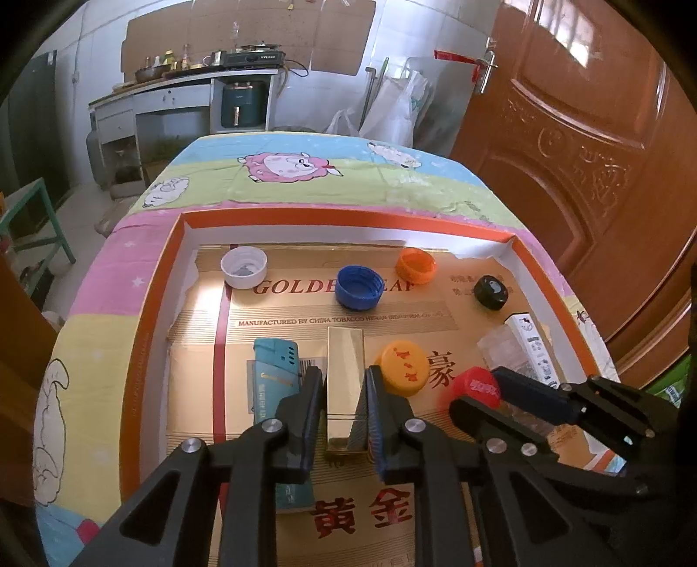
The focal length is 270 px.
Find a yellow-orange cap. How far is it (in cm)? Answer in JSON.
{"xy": [403, 367], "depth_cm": 13.1}
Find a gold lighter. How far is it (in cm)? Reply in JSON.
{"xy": [344, 371], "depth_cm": 11.8}
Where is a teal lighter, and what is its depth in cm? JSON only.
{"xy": [275, 371], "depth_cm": 11.7}
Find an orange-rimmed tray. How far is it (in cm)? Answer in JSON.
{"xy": [144, 332], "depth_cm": 10.3}
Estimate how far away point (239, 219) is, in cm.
17.0
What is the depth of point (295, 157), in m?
0.322
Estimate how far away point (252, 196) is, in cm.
24.0
